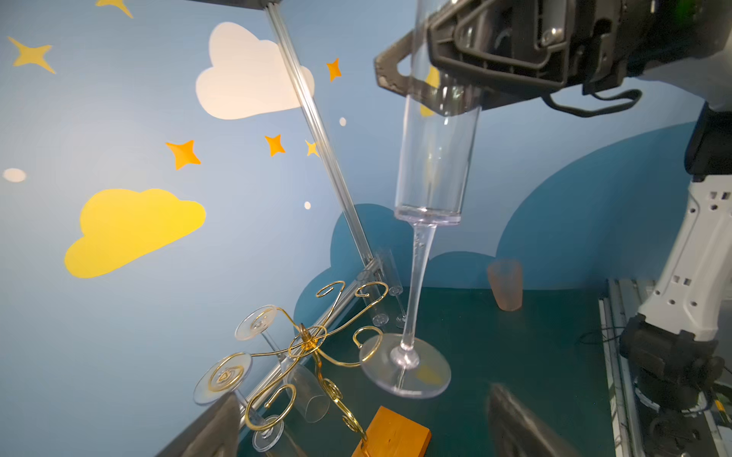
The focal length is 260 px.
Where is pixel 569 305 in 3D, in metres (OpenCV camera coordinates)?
(0.510, 0.131, 0.628)

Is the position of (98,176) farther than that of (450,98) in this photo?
Yes

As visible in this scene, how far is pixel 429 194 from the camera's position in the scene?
161mm

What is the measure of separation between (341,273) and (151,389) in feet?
1.886

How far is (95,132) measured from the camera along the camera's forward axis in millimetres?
454

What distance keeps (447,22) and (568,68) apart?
77 millimetres

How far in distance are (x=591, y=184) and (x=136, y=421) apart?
105.3cm

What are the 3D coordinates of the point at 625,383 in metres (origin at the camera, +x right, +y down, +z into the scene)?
(0.468, 0.221, 0.452)

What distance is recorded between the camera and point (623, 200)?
1.839 ft

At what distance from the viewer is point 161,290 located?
0.525 metres

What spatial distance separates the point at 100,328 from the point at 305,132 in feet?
2.151

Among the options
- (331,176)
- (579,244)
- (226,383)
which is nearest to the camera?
(226,383)

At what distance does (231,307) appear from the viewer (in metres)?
0.635

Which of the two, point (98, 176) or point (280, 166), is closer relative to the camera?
point (98, 176)

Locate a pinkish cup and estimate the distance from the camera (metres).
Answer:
(505, 285), 0.652 metres

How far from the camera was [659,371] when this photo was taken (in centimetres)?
35.0

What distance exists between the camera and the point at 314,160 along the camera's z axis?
0.834m

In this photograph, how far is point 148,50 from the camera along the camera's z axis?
510 millimetres
